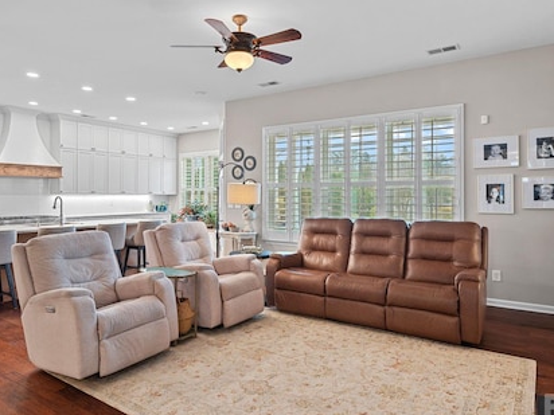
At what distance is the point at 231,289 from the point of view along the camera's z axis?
414 centimetres

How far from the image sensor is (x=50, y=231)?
5.06 meters

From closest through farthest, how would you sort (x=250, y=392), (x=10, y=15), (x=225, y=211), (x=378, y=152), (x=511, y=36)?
(x=250, y=392)
(x=10, y=15)
(x=511, y=36)
(x=378, y=152)
(x=225, y=211)

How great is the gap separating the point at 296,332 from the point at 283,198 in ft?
9.10

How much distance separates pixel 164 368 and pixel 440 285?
247cm

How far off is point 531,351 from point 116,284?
3394 millimetres

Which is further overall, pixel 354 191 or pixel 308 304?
pixel 354 191

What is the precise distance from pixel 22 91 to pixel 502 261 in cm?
685

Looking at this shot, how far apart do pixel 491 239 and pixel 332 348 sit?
2527mm

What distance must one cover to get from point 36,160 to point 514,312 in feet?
25.7

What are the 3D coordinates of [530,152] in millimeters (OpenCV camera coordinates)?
(2676, -593, 4788)

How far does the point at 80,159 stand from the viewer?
858cm

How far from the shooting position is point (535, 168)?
188 inches

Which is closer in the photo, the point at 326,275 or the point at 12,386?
the point at 12,386

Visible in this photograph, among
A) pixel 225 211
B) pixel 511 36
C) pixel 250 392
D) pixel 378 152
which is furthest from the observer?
pixel 225 211

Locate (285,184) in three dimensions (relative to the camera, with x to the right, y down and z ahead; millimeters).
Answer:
(120, -346, 6524)

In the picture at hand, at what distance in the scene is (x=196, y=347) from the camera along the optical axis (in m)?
3.66

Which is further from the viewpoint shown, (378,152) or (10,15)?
(378,152)

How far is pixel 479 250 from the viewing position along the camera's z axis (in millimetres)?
4155

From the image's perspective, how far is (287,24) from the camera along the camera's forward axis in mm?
3998

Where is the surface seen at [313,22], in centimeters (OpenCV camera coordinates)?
(33, -170, 396)

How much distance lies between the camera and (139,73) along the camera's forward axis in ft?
18.0

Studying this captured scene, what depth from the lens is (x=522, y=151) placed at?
16.0ft
